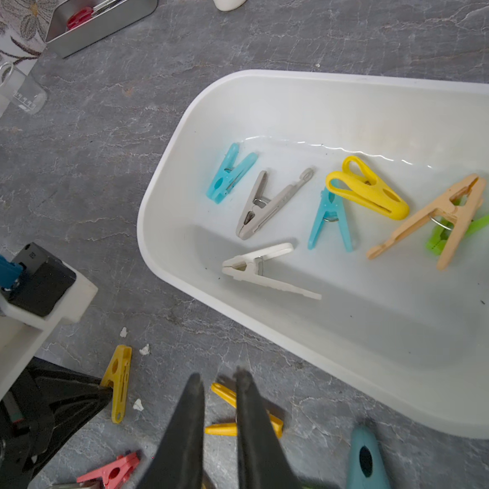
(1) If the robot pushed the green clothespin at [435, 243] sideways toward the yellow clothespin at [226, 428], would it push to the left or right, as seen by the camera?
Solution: Left
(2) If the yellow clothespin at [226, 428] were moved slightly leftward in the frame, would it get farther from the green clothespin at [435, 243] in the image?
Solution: Yes
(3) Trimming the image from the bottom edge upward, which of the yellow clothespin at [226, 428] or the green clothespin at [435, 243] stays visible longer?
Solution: The green clothespin
